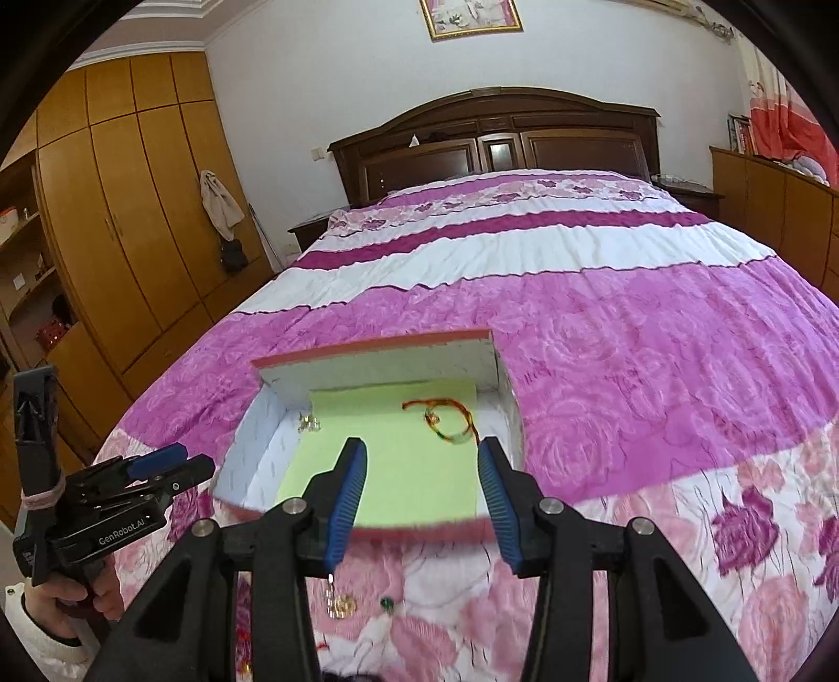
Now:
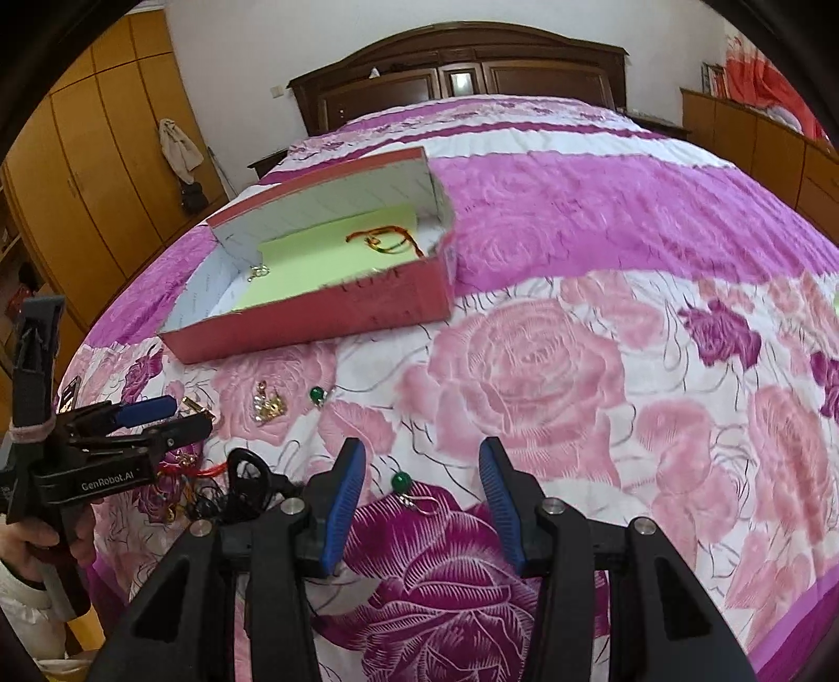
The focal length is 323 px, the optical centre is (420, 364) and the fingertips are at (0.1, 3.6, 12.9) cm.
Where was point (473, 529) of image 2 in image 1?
out of view
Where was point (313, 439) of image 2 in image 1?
[386, 644]
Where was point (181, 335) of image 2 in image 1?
[236, 506]
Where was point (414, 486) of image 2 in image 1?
out of view
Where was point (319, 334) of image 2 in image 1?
[384, 535]
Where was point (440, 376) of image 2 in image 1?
[497, 603]
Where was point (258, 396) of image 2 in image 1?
[328, 590]
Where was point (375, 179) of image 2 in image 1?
[435, 354]
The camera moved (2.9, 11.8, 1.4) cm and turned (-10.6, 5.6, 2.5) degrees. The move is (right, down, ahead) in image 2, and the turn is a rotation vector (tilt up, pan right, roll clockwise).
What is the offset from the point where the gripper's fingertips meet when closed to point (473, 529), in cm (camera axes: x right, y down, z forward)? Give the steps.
In image 1: out of view, so can't triangulate
Depth ≈ 12.1 cm
Right of the camera ≈ 2.2 cm
Down from the camera ≈ 6.9 cm
Offset = (right, down, depth) − fingertips = (2.2, 6.9, 12.1) − (0.1, 3.6, 12.9) = (2.1, 3.3, -0.8) cm
Between the fingers? no
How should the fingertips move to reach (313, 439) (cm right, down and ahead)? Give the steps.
In image 1: (386, 644)
Lens distortion: too large to triangulate
Depth ≈ 17.5 cm
Right of the camera ≈ -6.2 cm
Down from the camera ≈ 4.3 cm
Offset = (right, down, depth) − fingertips = (-6.2, 4.3, 17.5) − (0.1, 3.6, 12.9) = (-6.3, 0.7, 4.6) cm
Between the fingers? no
